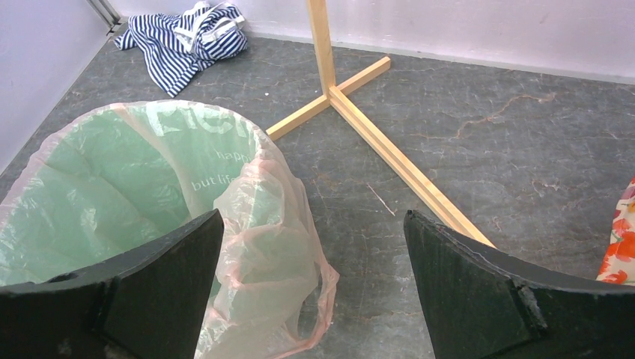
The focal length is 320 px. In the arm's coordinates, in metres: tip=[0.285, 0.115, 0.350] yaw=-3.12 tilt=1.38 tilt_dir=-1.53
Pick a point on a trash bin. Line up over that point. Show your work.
Trash bin: at (148, 164)
Where the gripper would land: (348, 307)
Gap right in the picture ≈ -0.199 m
Gap up in the picture ≈ 0.126 m
Picture right, in the arm's axes = (cos(yaw), sin(yaw)) = (cos(-3.12), sin(-3.12)) = (-1.000, -0.022)
Picture up, in the arm's axes = (-sin(yaw), cos(yaw)) = (0.022, -1.000)
Move = gap right · picture right + gap up · picture up = -0.199 · (-1.000, -0.022) + 0.126 · (0.022, -1.000) = (0.202, -0.122) m
Goal = tip + move = (0.285, 0.115) + (0.202, -0.122) = (0.487, -0.007) m
Distance to move = √(0.202² + (-0.122)²) = 0.236 m
Lined up before moving (within 0.02 m)? 0.236 ≥ 0.02, so no
